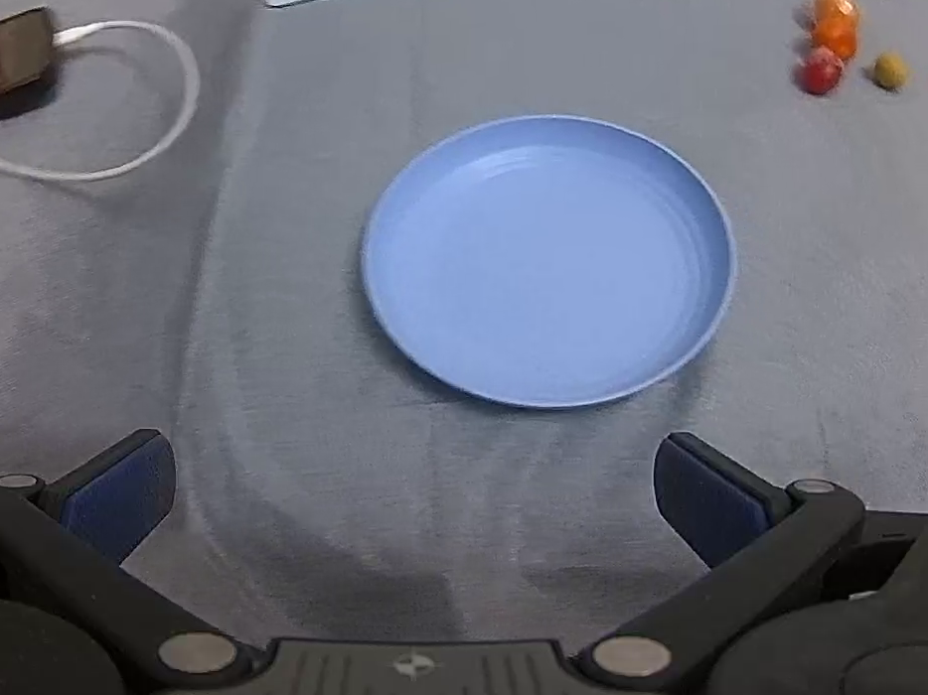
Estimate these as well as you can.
After a vertical flip (top swapped with bottom), which half of the image would the red fruit at (825,69) be in, right or left?
1. left
2. right
Answer:
2. right
Relative to the red fruit at (825,69), is steering to the left a move toward or away from it?
1. away from
2. toward
Answer:
1. away from
